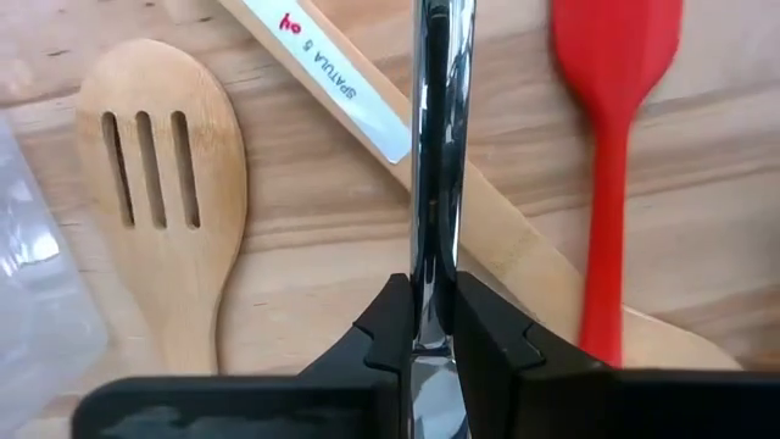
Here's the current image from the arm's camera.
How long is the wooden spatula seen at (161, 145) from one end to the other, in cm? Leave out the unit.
11.9

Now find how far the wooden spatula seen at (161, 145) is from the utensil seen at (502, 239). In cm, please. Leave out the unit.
12.3

